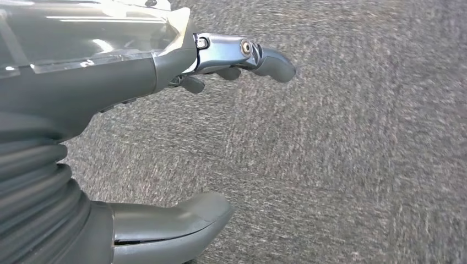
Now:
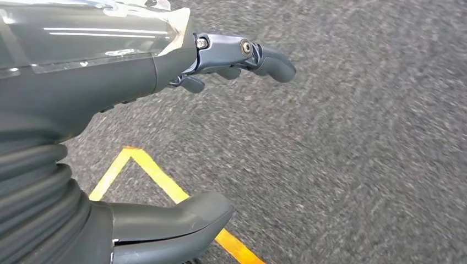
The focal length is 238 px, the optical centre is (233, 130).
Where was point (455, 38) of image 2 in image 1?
out of view
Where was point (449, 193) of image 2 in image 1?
out of view
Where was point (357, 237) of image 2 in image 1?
out of view
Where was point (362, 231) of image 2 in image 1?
out of view
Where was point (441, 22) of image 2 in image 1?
out of view
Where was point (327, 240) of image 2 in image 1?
out of view
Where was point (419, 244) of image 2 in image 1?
out of view
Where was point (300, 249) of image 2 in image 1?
out of view
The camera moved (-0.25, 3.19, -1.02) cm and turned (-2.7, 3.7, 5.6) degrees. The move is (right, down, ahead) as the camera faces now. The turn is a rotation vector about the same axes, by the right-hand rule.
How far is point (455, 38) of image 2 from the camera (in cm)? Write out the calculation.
Match in image 1: out of view, so can't triangulate
Estimated depth ≈ 51.9 cm
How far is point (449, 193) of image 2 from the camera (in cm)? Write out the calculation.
Match in image 1: out of view, so can't triangulate
Estimated depth ≈ 46.6 cm
